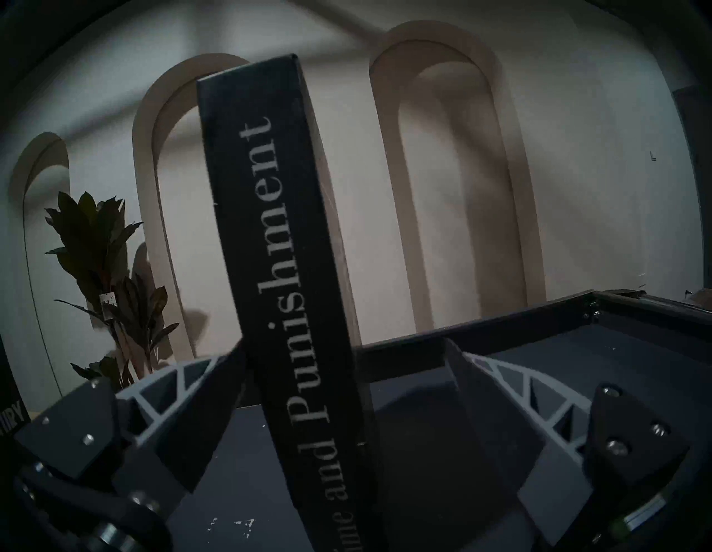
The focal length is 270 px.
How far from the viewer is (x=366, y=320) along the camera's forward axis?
1.39m

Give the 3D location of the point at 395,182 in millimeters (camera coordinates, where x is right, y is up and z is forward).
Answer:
(245, 536, 1529)

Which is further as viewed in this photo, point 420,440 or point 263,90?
point 420,440

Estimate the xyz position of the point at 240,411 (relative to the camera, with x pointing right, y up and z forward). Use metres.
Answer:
(-0.157, -0.189, 0.359)

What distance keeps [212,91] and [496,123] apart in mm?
1933

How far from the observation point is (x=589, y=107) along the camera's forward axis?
4.463 feet

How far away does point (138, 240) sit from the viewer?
1.27 metres

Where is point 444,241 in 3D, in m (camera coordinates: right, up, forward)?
(0.545, 0.202, 1.575)

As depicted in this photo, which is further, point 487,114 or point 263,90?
point 487,114

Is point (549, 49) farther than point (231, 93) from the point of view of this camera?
Yes

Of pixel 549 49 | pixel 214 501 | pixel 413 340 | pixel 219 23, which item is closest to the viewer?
pixel 214 501

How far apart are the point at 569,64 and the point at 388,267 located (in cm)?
180.9

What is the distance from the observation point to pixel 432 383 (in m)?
0.34

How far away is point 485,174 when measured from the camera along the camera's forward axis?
61.21 inches

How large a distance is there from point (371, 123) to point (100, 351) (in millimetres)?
1956

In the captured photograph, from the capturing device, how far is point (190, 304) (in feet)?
4.99

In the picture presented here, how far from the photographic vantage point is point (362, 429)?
0.344 ft

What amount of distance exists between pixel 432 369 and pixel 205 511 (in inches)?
11.98

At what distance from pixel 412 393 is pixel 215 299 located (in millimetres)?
1483

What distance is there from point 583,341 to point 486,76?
6.018ft

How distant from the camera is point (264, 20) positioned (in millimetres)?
1218

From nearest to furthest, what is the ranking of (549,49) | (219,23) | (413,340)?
(413,340), (219,23), (549,49)

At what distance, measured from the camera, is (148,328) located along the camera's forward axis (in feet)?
4.11
